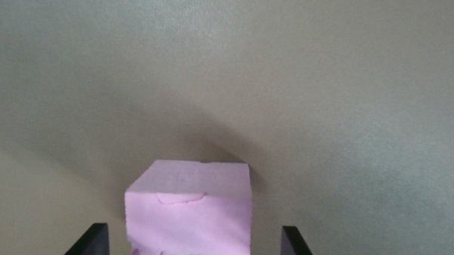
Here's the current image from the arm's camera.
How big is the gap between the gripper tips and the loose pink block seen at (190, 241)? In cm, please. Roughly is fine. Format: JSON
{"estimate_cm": 2}

